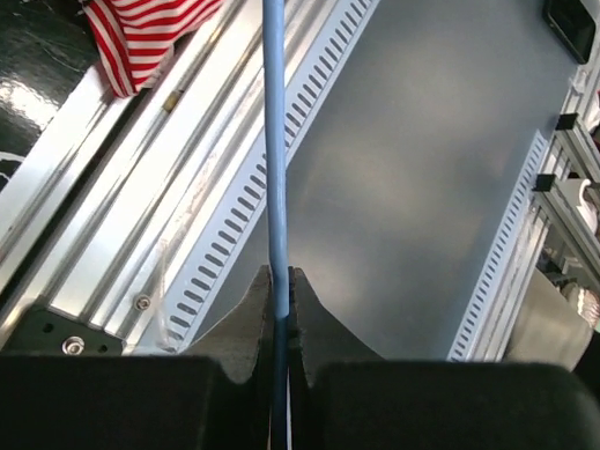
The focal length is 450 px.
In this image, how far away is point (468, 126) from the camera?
55.5 centimetres

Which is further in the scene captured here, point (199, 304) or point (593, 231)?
point (593, 231)

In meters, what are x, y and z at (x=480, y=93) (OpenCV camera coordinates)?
(0.226, -0.166, 0.563)

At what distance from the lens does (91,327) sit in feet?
1.035

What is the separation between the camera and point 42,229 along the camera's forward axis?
29.4 centimetres

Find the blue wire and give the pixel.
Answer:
(275, 104)

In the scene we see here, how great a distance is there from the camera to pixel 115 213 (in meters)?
0.320

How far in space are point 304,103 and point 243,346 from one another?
35.3cm

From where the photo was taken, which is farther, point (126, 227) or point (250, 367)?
point (126, 227)

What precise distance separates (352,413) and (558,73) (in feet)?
2.602

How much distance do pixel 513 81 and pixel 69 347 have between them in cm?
60.5

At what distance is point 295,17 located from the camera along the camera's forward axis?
0.392m

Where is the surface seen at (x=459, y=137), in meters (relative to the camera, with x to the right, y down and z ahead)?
(0.193, -0.107, 0.546)

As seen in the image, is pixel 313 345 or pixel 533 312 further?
pixel 533 312

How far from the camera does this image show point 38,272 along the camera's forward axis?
0.294 m

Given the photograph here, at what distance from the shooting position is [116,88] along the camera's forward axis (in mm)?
306

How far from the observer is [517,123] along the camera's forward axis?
2.037ft

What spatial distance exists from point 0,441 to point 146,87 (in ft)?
1.099
